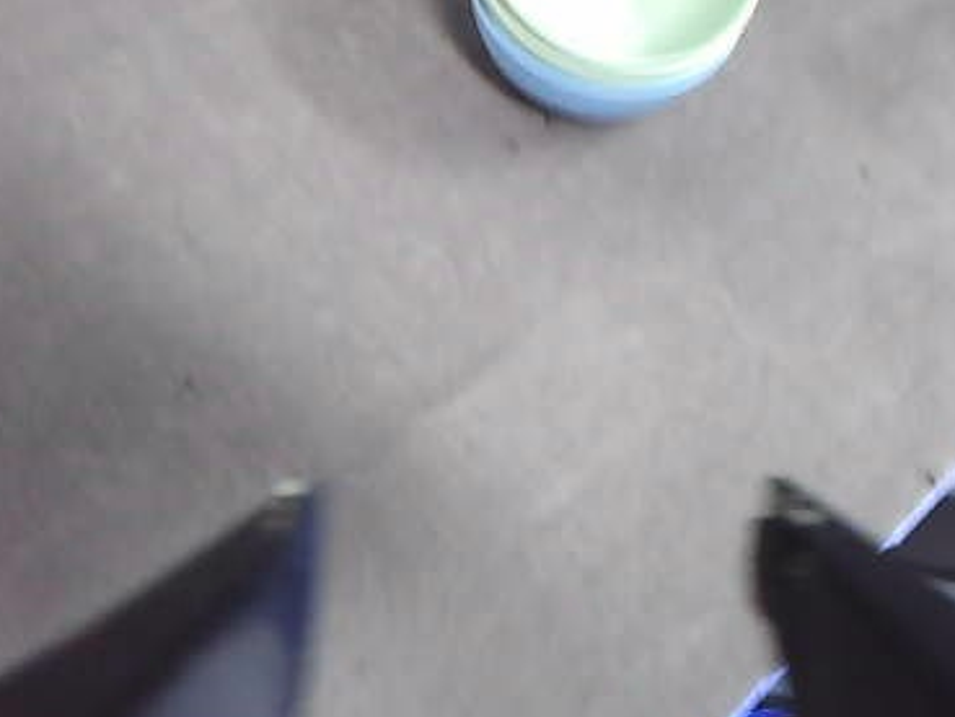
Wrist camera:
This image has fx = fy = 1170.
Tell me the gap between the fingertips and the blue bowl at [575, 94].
44.3cm.
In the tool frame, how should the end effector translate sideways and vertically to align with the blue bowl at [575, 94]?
1.7cm right, then 4.0cm down.
